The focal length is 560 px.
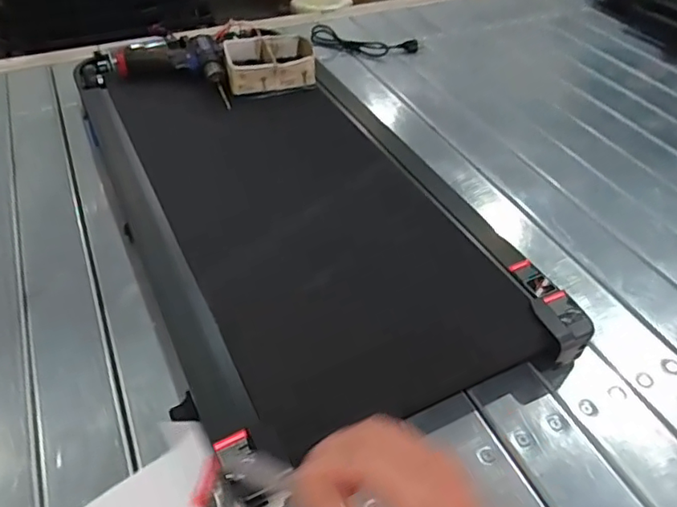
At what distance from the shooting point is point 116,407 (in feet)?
2.309

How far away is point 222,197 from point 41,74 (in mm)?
905

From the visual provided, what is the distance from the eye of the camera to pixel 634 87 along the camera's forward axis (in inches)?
58.93

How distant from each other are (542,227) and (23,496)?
0.861 metres

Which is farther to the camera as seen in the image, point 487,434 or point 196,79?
point 196,79

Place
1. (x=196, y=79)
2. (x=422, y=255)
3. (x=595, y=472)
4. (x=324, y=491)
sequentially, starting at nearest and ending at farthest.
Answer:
1. (x=324, y=491)
2. (x=595, y=472)
3. (x=422, y=255)
4. (x=196, y=79)

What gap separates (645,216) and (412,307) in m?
0.534

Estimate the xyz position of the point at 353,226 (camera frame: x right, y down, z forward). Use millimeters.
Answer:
(22, -38, 788)

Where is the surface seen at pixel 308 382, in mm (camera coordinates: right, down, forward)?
(-39, 171, 743)

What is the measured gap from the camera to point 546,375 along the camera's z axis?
0.748 meters

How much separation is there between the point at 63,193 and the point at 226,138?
336 millimetres

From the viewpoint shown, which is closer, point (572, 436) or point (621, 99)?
point (572, 436)

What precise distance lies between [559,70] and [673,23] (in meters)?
0.537

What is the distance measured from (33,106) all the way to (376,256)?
3.117ft

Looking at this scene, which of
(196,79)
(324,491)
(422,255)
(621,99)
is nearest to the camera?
(324,491)

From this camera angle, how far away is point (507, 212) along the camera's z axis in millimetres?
1020

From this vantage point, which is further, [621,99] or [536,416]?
[621,99]

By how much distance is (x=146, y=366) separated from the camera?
74.3 centimetres

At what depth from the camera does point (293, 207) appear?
2.611ft

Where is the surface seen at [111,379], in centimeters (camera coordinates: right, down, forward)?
(-30.0, 16.6, 73.7)

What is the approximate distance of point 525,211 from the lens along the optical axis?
39.95 inches

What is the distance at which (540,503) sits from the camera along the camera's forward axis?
24.54 inches

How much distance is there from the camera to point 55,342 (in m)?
0.785
